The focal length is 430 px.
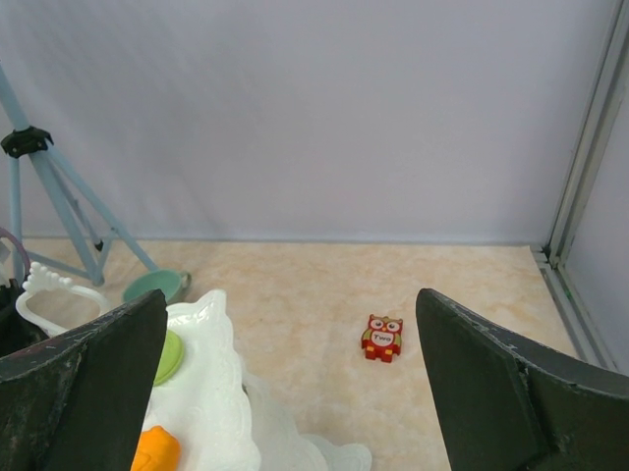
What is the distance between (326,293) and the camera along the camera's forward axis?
0.704m

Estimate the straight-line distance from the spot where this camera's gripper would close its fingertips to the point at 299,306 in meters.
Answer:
0.542

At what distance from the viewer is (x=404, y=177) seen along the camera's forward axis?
756 mm

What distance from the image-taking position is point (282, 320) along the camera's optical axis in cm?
66.1

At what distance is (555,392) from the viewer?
0.242ft

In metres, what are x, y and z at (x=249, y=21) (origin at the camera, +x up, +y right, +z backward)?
(0.326, -0.100, -0.642)

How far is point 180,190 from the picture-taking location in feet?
2.732

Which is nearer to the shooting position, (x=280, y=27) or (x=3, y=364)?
(x=3, y=364)

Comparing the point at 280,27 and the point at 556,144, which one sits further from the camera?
the point at 556,144

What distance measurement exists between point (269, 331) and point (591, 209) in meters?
0.551

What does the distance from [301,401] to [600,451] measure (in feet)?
1.692

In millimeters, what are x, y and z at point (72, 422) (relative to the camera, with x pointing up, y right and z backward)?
(-37, -47, -81)

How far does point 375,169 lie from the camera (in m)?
0.754

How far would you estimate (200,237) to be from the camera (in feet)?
2.917

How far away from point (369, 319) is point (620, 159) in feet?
1.398

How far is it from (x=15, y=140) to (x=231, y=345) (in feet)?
1.617

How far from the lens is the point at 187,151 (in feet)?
2.567

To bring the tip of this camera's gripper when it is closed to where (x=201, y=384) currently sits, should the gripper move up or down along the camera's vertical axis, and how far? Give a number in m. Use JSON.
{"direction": "down", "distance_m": 0.074}

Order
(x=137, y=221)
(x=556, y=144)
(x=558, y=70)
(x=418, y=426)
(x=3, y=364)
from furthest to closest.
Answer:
1. (x=137, y=221)
2. (x=556, y=144)
3. (x=558, y=70)
4. (x=418, y=426)
5. (x=3, y=364)

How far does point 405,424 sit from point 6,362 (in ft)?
1.641

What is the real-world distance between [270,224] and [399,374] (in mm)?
405

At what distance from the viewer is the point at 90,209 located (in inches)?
35.09

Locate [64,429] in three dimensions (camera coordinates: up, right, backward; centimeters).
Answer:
(-3.7, -4.7, -7.8)

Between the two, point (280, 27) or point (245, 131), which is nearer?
point (280, 27)

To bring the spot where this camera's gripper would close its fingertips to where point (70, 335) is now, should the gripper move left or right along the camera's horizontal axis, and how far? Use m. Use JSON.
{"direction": "left", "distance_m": 0.049}

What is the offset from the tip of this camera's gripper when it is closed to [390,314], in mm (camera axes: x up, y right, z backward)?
(-100, 124, -506)

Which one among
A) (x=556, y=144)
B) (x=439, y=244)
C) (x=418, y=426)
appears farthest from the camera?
(x=439, y=244)
